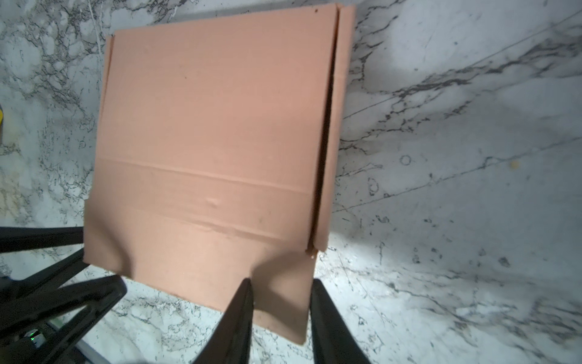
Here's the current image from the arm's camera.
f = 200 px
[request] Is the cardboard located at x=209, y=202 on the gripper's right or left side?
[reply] left
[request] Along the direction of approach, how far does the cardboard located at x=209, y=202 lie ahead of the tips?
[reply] 2.3 cm
